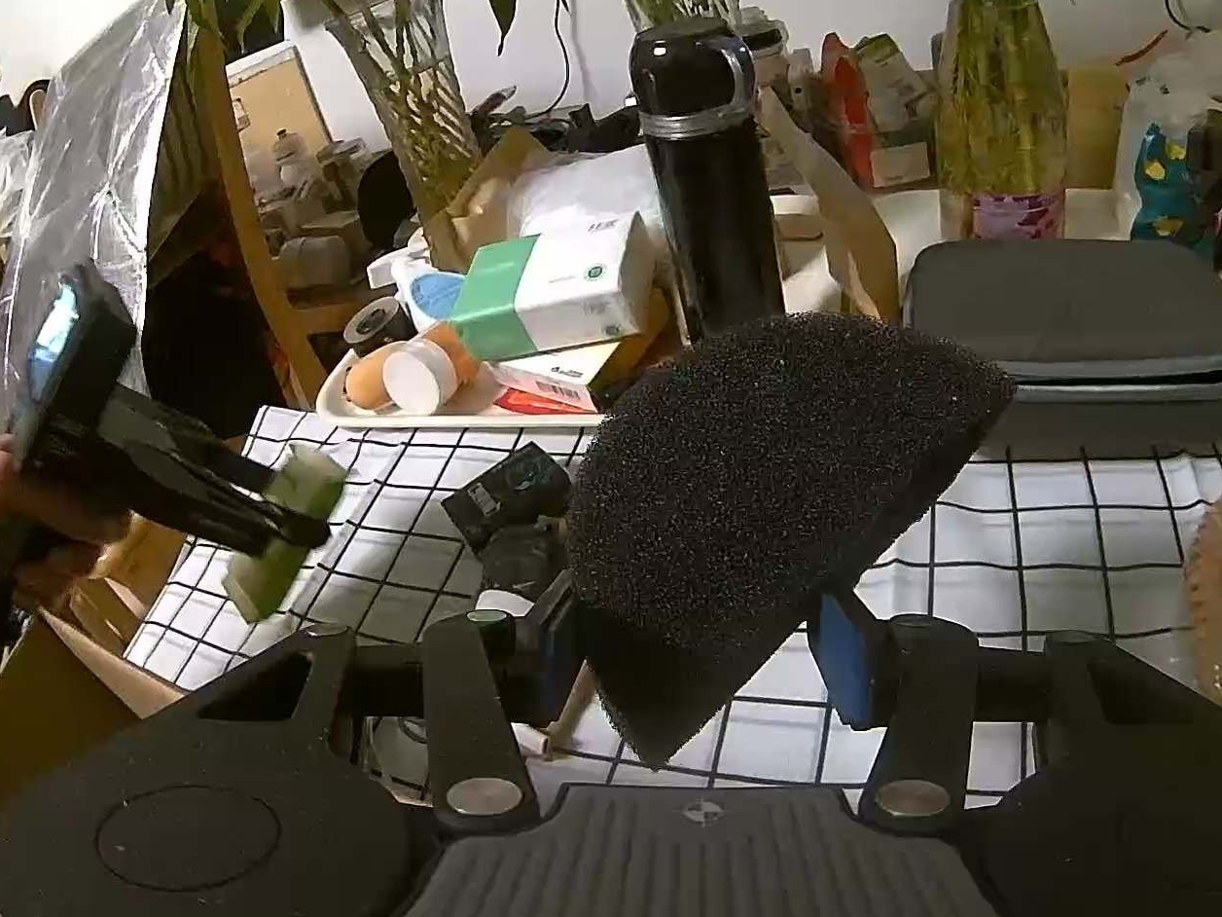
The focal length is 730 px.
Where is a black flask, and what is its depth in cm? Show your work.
Location: (711, 195)
Edges: (657, 186), (766, 167)
Apparent size = √((766 − 657)² + (186 − 167)²) = 111 px
Actual size ≈ 6.2 cm
Distance from the camera = focal length × actual size ÷ apparent size = 730 × 6.2 ÷ 111 = 40.8 cm
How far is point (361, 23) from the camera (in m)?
0.494
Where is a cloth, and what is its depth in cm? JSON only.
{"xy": [1052, 545], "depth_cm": 34.7}
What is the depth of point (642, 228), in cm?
51.4
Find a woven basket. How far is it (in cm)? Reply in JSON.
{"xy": [1217, 545], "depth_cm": 29.5}
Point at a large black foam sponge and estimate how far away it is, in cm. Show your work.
Location: (760, 477)
Edges: (643, 377), (845, 591)
Apparent size = √((845 − 643)² + (591 − 377)²) = 294 px
Actual size ≈ 4.6 cm
Distance from the camera = focal length × actual size ÷ apparent size = 730 × 4.6 ÷ 294 = 11.4 cm
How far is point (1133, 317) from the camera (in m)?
0.346
